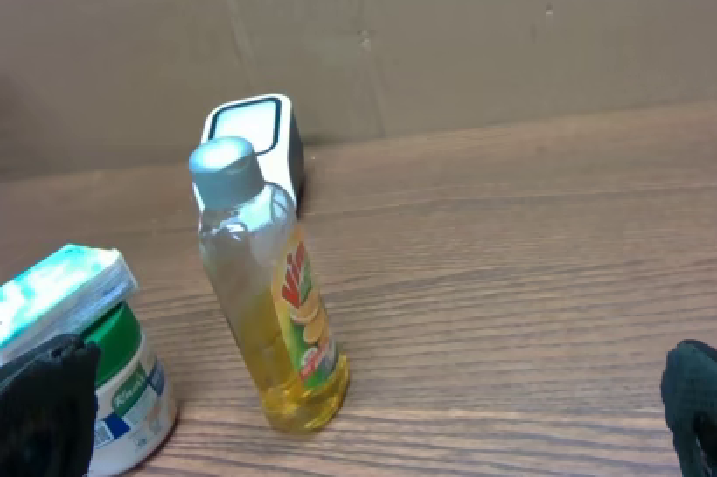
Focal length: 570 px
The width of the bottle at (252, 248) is 5 cm.
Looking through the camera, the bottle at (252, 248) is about 26 cm away.
